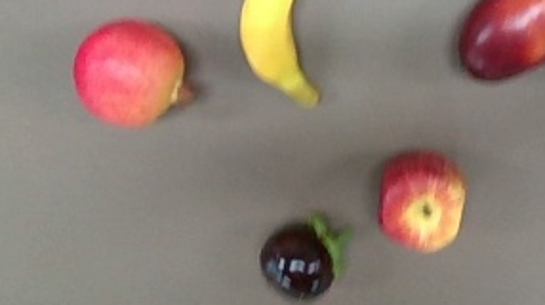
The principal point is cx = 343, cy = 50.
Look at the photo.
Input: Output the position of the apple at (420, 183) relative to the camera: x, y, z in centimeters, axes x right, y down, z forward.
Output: (5.5, 9.6, 53.3)
